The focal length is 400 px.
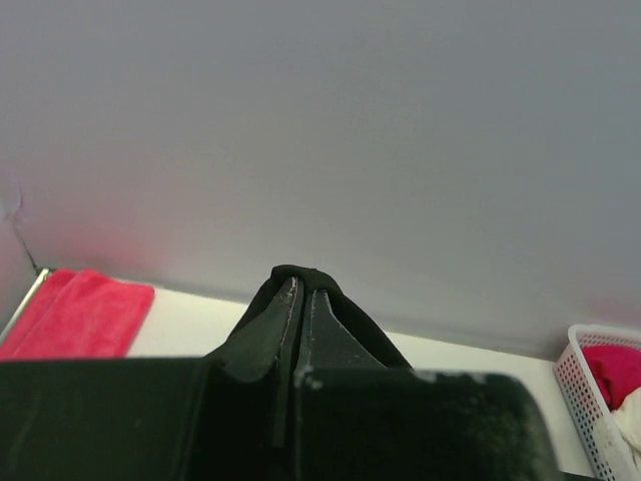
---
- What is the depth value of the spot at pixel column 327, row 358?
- 78 millimeters
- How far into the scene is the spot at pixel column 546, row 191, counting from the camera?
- 497 millimeters
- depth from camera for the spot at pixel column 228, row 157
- 477 millimeters
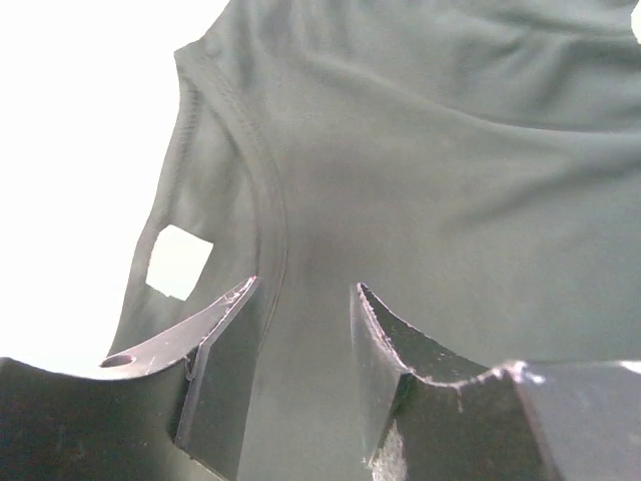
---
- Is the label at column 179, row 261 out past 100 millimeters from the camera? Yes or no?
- yes
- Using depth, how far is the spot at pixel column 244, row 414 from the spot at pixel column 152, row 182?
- 142 millimeters
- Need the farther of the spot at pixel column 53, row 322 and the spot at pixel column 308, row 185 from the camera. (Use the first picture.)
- the spot at pixel column 53, row 322
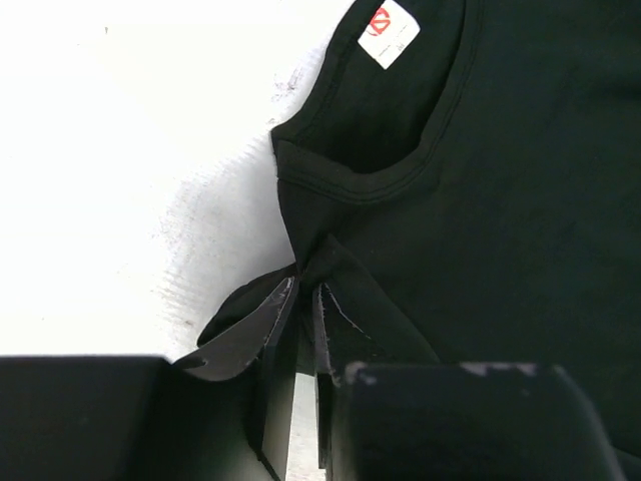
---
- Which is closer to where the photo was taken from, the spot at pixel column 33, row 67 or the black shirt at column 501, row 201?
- the spot at pixel column 33, row 67
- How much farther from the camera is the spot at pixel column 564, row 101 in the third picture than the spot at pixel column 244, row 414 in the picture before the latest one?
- 118 millimeters
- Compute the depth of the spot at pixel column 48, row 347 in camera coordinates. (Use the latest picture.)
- 212 millimeters
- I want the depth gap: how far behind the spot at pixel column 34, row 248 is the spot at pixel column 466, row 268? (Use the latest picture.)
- 45 millimeters
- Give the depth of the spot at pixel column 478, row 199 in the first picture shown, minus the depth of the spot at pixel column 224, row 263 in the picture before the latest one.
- 291 millimeters
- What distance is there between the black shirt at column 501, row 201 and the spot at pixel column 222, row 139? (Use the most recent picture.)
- 171 millimeters
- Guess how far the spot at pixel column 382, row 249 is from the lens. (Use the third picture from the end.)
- 594 millimeters
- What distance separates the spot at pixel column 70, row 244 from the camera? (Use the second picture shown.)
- 213 millimeters
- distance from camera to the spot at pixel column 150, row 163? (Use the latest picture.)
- 208 millimeters
